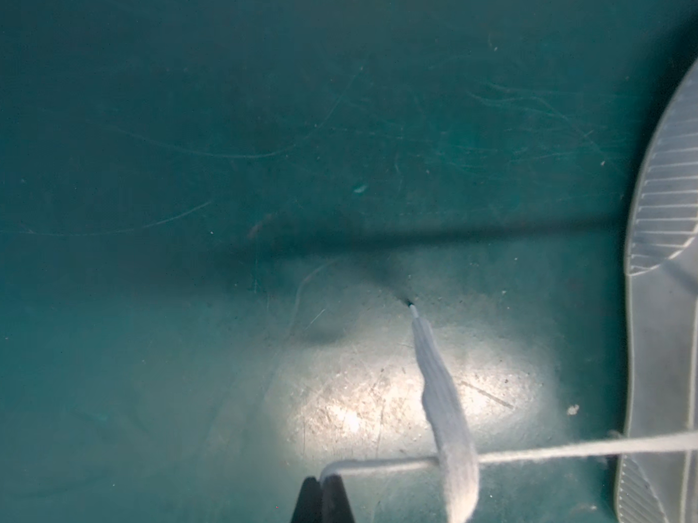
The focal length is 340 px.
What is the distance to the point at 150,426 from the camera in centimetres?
14.4

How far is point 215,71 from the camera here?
0.12m

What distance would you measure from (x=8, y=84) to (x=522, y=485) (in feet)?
0.92

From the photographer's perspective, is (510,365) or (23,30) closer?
(23,30)

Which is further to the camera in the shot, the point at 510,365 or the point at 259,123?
the point at 510,365

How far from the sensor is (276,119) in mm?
131

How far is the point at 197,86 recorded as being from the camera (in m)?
0.12

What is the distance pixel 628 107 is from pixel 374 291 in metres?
0.12

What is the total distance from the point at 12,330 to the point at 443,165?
0.19 meters

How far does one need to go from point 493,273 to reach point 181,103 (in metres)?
0.14

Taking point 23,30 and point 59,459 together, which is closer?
point 23,30

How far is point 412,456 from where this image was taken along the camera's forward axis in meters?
0.17

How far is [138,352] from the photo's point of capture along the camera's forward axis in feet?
0.45

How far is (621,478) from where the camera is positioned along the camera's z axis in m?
0.17

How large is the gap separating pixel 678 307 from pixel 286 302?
5.98 inches

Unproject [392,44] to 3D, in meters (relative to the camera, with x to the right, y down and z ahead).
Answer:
(0.015, -0.075, 0.134)

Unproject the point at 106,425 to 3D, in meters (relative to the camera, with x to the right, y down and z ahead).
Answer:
(-0.112, 0.071, 0.140)

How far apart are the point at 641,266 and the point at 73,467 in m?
0.27

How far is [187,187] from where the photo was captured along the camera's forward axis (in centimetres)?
13.0

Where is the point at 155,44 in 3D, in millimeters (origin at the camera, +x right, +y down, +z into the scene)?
(-70, -72, 121)

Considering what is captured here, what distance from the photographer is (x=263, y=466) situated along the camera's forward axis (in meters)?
0.15
